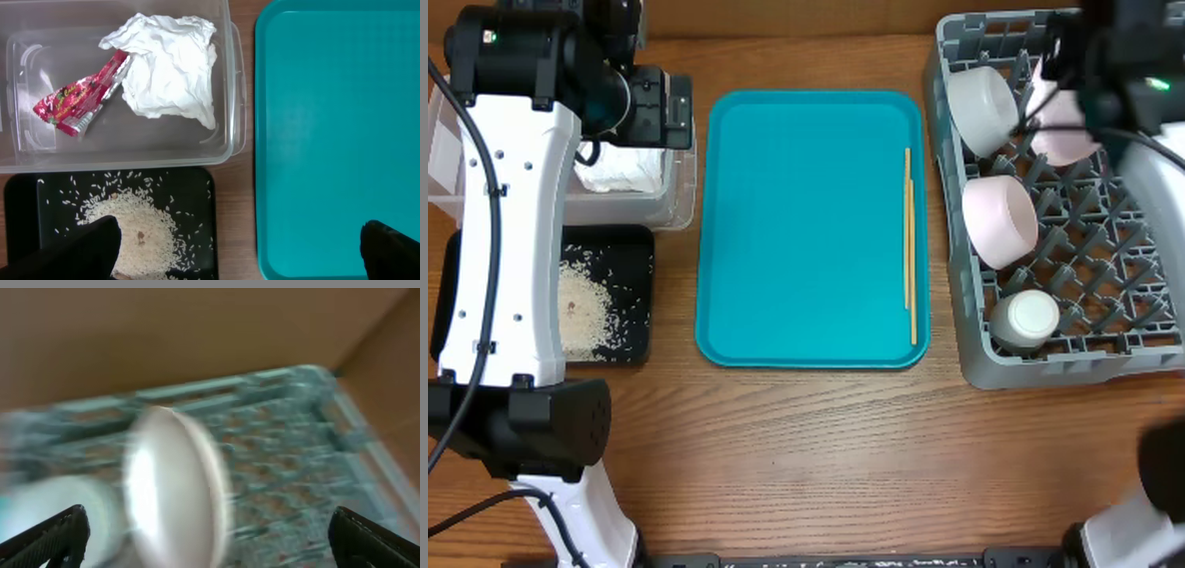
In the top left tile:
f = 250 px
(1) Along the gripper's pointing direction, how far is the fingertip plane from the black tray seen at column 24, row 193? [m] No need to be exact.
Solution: 0.21 metres
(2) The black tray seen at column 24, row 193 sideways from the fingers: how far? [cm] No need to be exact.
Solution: 30 centimetres left
